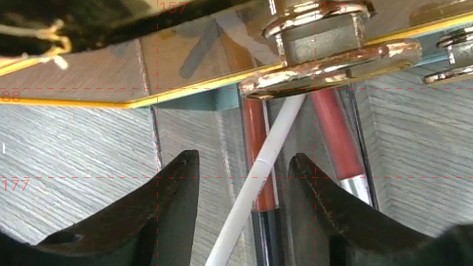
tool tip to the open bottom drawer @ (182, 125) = 93 mm.
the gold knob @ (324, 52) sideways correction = Right 18 mm.
